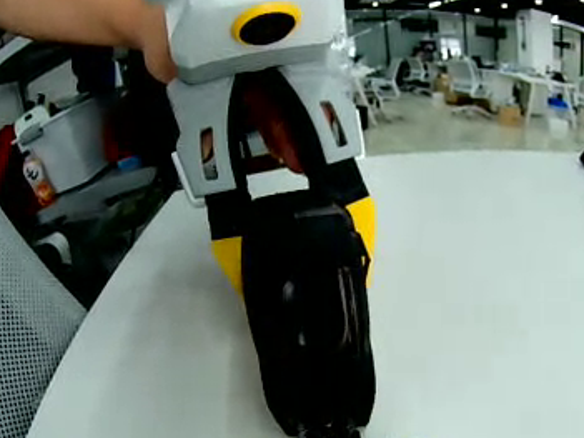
(1) Where along the depth axis is point x=561, y=187, counting from the camera (cm)? A rough figure will do. Format: JSON
Solution: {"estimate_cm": 34}
(2) Which is nearer to us in this shot, point x=142, y=393 or point x=55, y=119? Format: JSON
Solution: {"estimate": "point x=142, y=393"}
(3) Does point x=160, y=415 lie beyond 39 cm of the camera? Format: JSON
Solution: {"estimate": false}
